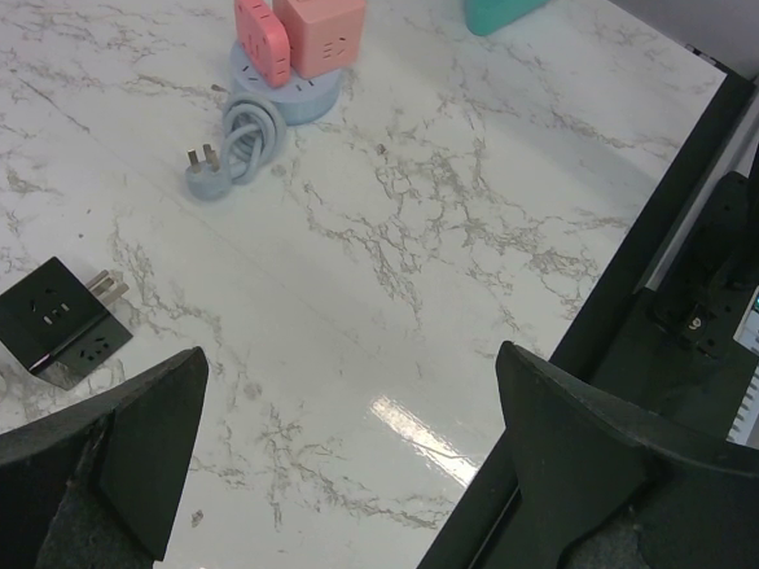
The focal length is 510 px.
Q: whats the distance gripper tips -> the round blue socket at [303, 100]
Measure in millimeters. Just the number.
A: 354
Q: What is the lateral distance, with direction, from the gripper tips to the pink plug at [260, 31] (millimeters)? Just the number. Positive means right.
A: -72
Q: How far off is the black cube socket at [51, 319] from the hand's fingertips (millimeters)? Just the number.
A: 259
